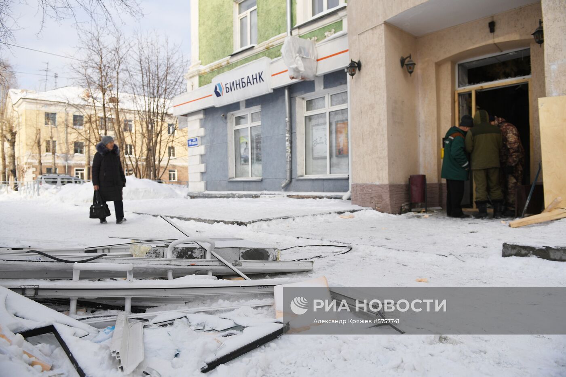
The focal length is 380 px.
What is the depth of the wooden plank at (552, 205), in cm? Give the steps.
Edge pixels: (541, 213), (563, 207)
Real size ≈ 30.5 cm
Size in the image = √((563 − 541)² + (213 − 207)²) = 23 px
Depth = focal length × real size ÷ size in the image = 380 × 30.5 ÷ 23 = 503.9 cm
